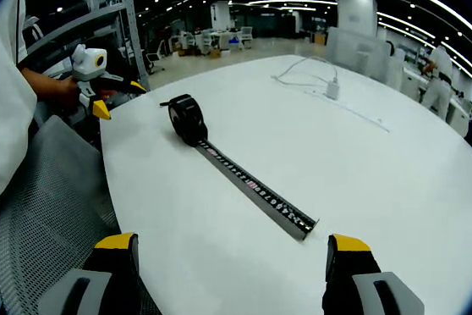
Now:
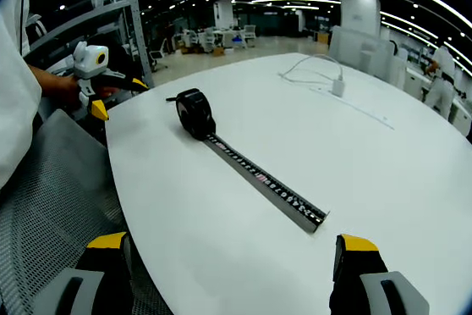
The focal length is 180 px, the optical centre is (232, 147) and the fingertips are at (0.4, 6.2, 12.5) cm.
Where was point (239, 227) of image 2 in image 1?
[229, 233]
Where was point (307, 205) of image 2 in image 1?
[297, 212]
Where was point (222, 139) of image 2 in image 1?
[213, 145]
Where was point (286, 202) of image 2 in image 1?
[275, 210]
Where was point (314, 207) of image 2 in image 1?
[303, 214]
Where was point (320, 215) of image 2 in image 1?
[310, 223]
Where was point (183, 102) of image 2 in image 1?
[174, 107]
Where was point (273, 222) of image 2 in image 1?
[263, 228]
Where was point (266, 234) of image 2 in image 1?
[256, 240]
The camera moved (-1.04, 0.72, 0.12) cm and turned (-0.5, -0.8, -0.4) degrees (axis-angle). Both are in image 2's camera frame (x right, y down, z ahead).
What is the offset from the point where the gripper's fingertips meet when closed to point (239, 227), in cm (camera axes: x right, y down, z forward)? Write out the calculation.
Match in image 1: (229, 233)
Lens distortion: small
With the camera's turn undone = (229, 233) rotated by (0.5, 0.8, 0.4) degrees = (231, 231)
Parallax in x = 231 - 239 = -8 px, too small to triangulate
Depth by eye ≈ 19.6 cm
Right of the camera ≈ 0.8 cm
Down from the camera ≈ 9.3 cm
From the fingertips = (right, down, depth) - fingertips = (0.8, 9.3, 19.6) - (0.4, 6.2, 12.5) = (0.4, 3.1, 7.1) cm
Would closing now pinch that exact spot? no
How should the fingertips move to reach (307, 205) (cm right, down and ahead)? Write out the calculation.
Match in image 1: (297, 212)
Lens distortion: too large to triangulate
Depth by eye ≈ 19.7 cm
Right of the camera ≈ 9.0 cm
Down from the camera ≈ 7.0 cm
From the fingertips = (right, down, depth) - fingertips = (9.0, 7.0, 19.7) - (0.4, 6.2, 12.5) = (8.6, 0.8, 7.2) cm
Would closing now pinch that exact spot? no
